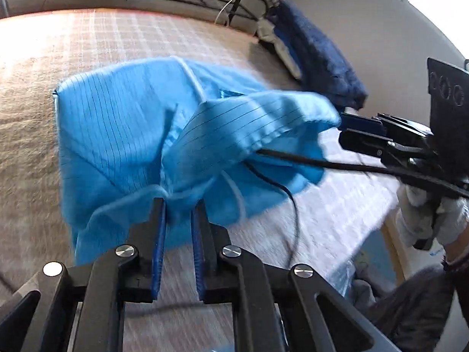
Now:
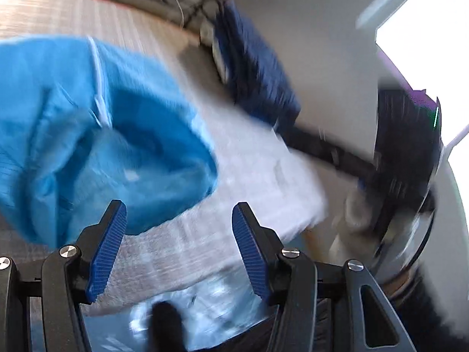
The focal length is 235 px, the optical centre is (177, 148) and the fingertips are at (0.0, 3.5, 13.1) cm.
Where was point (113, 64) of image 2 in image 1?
[209, 80]
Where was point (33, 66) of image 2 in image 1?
[136, 93]
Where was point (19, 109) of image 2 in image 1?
[138, 140]
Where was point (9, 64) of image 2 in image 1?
[109, 95]
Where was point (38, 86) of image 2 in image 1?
[158, 110]
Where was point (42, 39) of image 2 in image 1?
[133, 64]
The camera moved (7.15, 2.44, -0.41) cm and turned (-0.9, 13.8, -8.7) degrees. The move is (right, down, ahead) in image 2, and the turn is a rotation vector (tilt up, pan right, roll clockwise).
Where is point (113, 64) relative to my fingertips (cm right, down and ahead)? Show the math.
Match in image 1: (209, 80)
Lens distortion: too large to triangulate
Depth ≈ 28.4 cm
Right of the camera ≈ -8.4 cm
Down from the camera ≈ -10.9 cm
From the fingertips = (right, down, depth) - fingertips = (-8.4, -10.9, 28.4) - (0.0, 3.5, 13.1) = (-8.4, -14.4, 15.3) cm
Between the fingers? no
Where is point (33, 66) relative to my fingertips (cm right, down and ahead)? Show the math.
Match in image 1: (136, 93)
Lens distortion: too large to triangulate
Depth ≈ 20.0 cm
Right of the camera ≈ -15.0 cm
Down from the camera ≈ -8.5 cm
From the fingertips = (right, down, depth) - fingertips = (-15.0, -8.5, 20.0) - (0.0, 3.5, 13.1) = (-15.0, -12.0, 6.9) cm
Between the fingers? no
